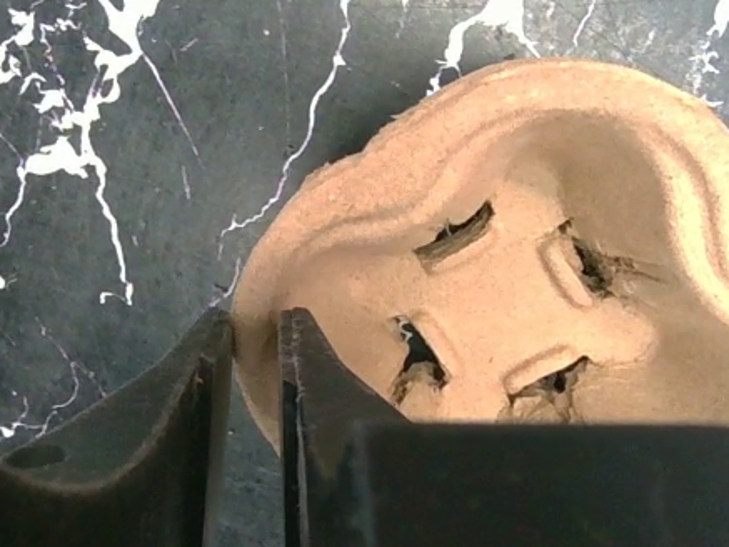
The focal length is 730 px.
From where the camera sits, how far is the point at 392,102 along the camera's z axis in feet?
0.628

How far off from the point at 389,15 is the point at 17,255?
0.131 meters

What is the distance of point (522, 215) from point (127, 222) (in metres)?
0.113

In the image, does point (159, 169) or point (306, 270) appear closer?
point (306, 270)

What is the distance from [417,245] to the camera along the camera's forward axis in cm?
15.8

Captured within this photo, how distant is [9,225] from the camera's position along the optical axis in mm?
209

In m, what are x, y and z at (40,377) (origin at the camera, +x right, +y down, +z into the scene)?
(-0.103, 0.033, 0.222)

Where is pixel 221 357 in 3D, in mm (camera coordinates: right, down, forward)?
(-25, 15, 125)

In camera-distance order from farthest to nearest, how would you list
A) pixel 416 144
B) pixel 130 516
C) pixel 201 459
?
pixel 416 144, pixel 201 459, pixel 130 516

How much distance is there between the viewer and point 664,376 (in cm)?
15.6

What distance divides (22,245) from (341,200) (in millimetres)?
121

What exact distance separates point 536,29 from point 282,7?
6.5cm

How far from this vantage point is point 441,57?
0.614 ft

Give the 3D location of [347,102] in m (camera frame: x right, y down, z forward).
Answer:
(-0.005, -0.046, 0.192)

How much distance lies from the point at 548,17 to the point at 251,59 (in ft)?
0.252

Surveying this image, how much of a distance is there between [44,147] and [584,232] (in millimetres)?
149

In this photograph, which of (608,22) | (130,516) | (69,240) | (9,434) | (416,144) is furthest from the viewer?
(9,434)

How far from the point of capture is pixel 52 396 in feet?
0.735

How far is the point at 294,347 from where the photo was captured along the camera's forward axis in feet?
0.387

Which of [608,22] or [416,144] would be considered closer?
[416,144]

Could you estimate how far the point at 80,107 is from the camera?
0.198 metres

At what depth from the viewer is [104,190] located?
204 millimetres
